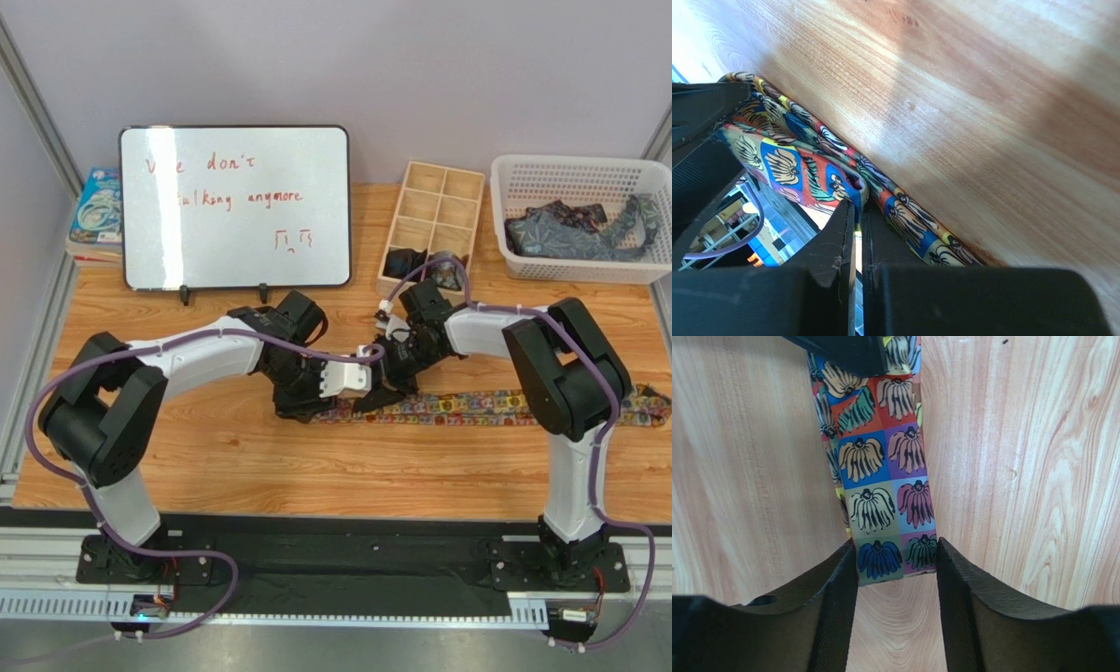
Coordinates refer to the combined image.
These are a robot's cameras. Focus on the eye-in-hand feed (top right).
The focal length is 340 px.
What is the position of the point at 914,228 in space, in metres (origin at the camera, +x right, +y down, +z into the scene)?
(0.006, 0.021, 0.122)

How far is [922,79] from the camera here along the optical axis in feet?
0.257

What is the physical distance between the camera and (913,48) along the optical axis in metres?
0.074

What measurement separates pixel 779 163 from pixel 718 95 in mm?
45

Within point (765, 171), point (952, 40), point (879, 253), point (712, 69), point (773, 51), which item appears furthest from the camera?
point (712, 69)

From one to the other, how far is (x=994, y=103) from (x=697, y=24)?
211 mm

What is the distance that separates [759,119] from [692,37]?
0.413 feet

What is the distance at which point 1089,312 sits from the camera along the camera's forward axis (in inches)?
1.32

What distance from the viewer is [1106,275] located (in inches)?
2.93

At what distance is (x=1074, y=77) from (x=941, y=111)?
0.105 ft

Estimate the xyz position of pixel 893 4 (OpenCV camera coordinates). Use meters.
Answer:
(-0.001, -0.034, 0.071)

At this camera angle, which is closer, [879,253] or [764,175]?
[879,253]

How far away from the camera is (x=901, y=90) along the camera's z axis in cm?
8.7

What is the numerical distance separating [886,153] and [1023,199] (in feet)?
0.163

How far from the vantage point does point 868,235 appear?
0.100 metres

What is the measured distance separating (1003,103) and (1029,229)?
0.113ft

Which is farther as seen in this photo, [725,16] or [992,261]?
[725,16]

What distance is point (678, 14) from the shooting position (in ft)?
0.736

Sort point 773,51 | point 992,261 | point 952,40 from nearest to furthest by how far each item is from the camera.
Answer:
1. point 952,40
2. point 992,261
3. point 773,51

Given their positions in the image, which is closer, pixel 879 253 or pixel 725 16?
pixel 879 253

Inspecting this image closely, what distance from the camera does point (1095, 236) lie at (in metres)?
0.070

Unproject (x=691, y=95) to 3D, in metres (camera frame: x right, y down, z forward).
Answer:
(-0.096, -0.034, 0.151)

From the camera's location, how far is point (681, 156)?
13.9 cm
